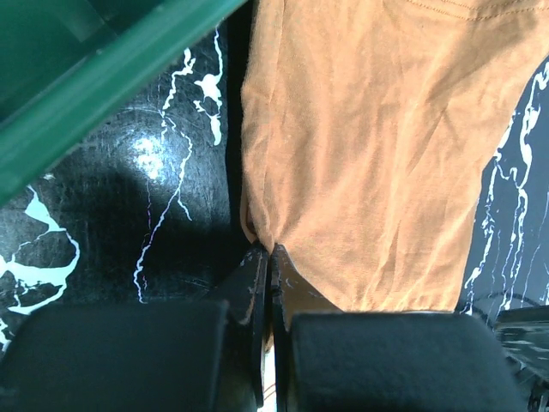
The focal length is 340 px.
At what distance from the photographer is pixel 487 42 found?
18.5 cm

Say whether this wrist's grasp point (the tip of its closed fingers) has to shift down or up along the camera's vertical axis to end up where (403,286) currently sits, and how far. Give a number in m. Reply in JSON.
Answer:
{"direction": "down", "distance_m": 0.025}

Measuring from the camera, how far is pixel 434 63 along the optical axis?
174 mm

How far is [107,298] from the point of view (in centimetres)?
12.4

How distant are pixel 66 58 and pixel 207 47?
47 millimetres

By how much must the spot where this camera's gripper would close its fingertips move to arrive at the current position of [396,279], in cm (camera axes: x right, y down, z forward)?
(7.1, 2.1, 4.0)

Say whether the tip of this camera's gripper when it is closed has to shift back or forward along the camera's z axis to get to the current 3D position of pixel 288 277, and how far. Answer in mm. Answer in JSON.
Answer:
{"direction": "back", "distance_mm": 47}

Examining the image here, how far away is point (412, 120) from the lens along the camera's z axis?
176mm

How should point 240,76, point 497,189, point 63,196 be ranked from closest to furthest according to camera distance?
point 63,196, point 240,76, point 497,189

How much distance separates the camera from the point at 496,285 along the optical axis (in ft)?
0.933

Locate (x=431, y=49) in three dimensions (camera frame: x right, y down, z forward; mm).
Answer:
(80, -82, 171)

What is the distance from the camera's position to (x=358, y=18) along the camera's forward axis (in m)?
0.144

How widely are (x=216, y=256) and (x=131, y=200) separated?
42mm

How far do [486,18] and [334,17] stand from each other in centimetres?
10.9

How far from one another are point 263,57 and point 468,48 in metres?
0.128

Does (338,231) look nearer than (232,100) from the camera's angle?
No

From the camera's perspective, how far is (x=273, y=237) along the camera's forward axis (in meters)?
0.140

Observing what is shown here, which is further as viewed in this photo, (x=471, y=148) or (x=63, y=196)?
(x=471, y=148)

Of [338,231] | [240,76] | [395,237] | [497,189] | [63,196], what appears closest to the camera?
[63,196]

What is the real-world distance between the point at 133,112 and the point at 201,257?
0.203 ft

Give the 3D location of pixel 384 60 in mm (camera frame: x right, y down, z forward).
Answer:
(52, -71, 158)

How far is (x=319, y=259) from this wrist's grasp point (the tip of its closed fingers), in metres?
0.026

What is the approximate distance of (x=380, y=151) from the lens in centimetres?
16.5

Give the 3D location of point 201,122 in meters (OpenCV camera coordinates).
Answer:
(-0.029, -0.033, 0.128)

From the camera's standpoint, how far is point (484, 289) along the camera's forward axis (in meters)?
0.275

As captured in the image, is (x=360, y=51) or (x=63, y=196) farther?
(x=360, y=51)

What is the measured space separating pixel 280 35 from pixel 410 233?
4.98 inches
